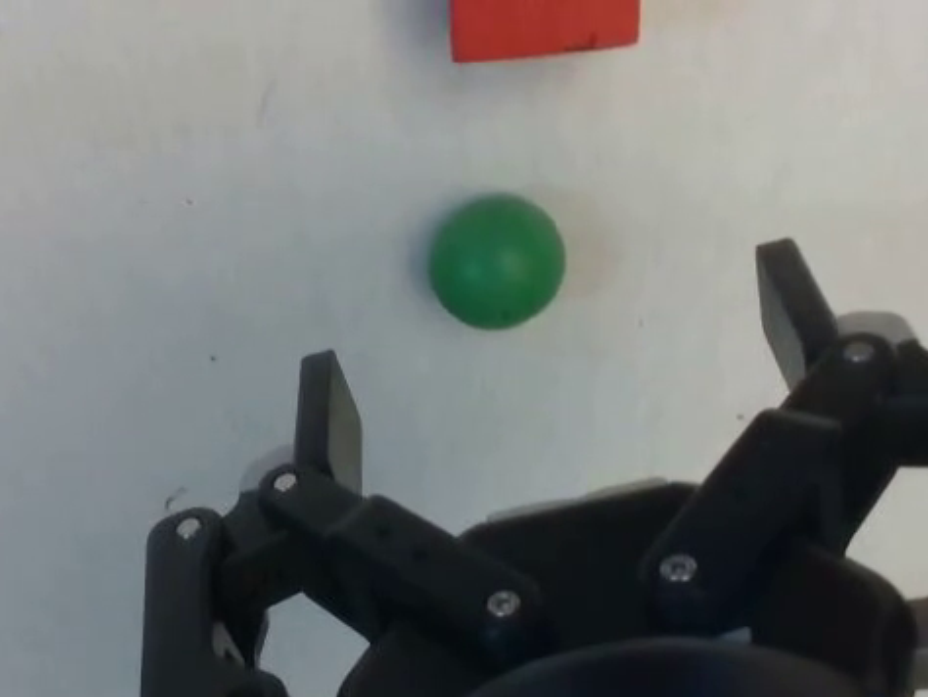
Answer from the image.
Q1. To grasp the small green ball at [498, 255], what opening width is needed?
A1. Roughly 4.3 centimeters

